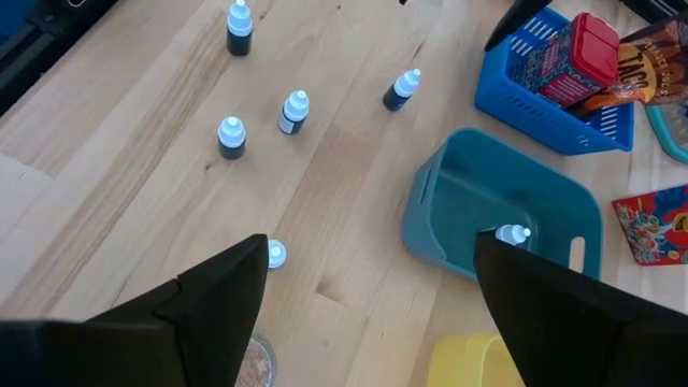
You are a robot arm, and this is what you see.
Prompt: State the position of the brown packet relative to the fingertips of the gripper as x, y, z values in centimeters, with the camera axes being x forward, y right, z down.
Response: 20.5, 27.0, -11.5

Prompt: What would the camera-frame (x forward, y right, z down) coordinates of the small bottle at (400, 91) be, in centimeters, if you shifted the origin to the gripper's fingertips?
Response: 18.5, 3.9, -10.2

